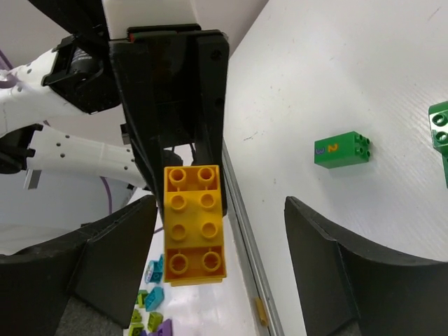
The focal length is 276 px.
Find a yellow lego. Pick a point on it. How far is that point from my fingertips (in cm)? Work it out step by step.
Where the fingertips would meet: pixel (219, 201), depth ≈ 14.9 cm
Yellow lego: pixel (194, 224), depth ≈ 14.4 cm
Forward = object depth - fingertip depth = 14.4 - 14.9 = -0.5 cm
Right of the fingertips ≈ -1.3 cm
Down from the fingertips ≈ 1.2 cm
Total distance = √(forward² + right² + down²) = √((-0.5)² + (-1.3)² + 1.2²) = 1.8 cm
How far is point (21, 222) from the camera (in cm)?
204.9
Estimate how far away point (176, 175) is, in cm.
15.9
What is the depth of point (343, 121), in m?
0.379
